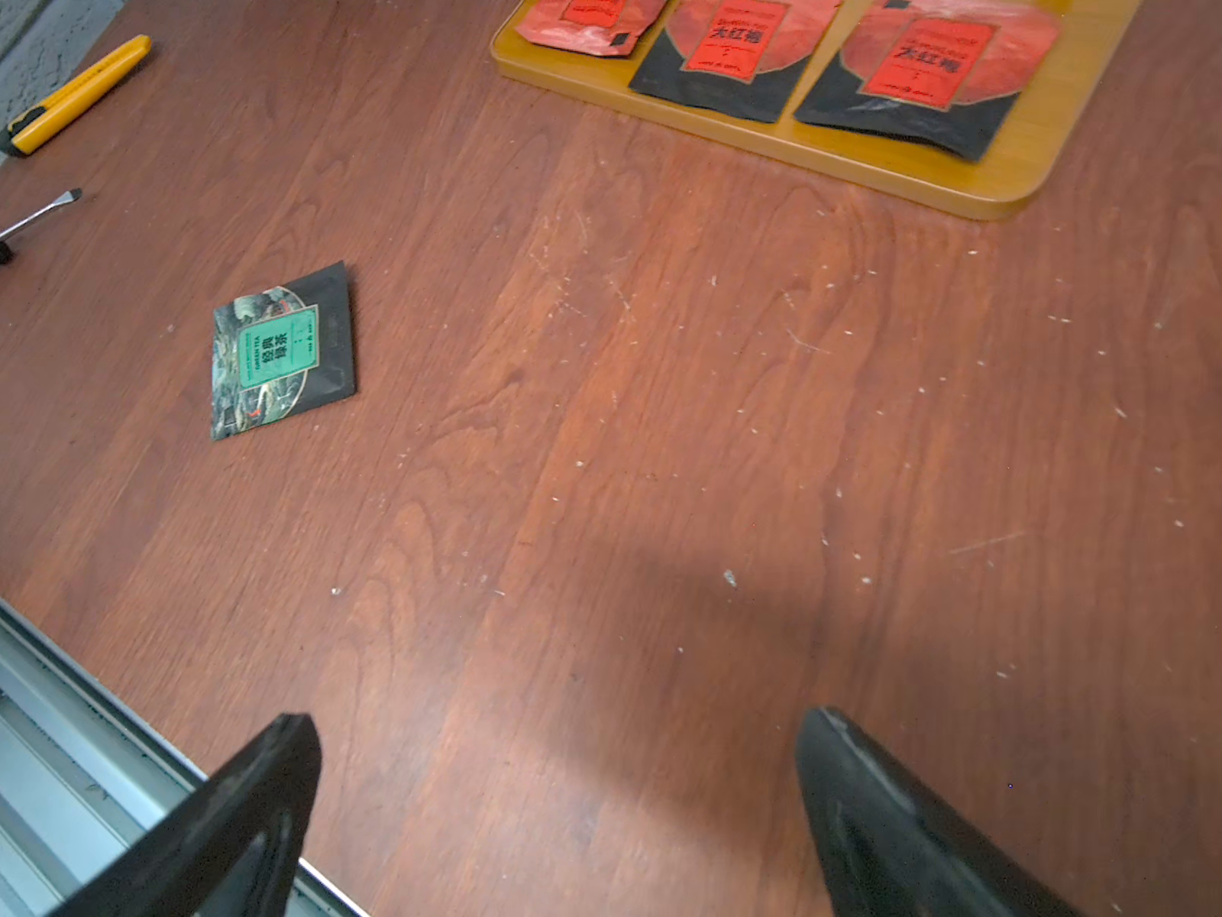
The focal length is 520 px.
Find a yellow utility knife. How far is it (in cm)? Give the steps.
Position in the image: (58, 109)
Edges: (3, 151), (149, 37)
Size in pixels = √((149 - 3)² + (151 - 37)²) = 185 px
True size ≈ 15.5 cm
Depth = focal length × true size / size in pixels = 520 × 15.5 / 185 = 43.6 cm
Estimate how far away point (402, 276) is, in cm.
29.1
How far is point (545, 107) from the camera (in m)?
0.307
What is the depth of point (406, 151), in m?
0.325
